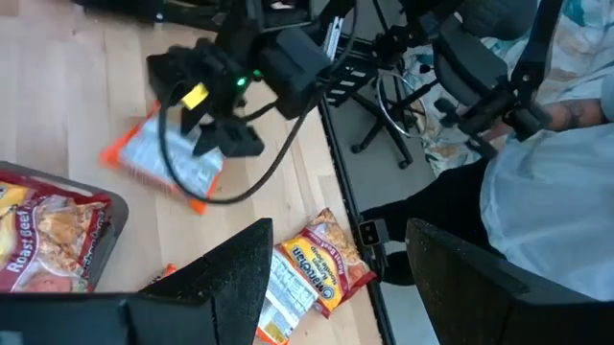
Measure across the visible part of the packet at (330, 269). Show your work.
True size ≈ 13.5 cm
Edges: (302, 230), (350, 297)
Size in pixels = √((350 - 302)² + (297 - 230)²) = 82 px
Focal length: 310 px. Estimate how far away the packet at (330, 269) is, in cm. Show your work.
Distance from the camera = focal length × true size / size in pixels = 310 × 13.5 / 82 = 51.0 cm
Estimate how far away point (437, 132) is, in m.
2.503
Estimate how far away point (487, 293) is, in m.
0.064
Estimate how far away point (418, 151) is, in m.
2.400
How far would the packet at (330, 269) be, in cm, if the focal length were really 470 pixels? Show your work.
Distance from the camera = focal length × true size / size in pixels = 470 × 13.5 / 82 = 77.4 cm
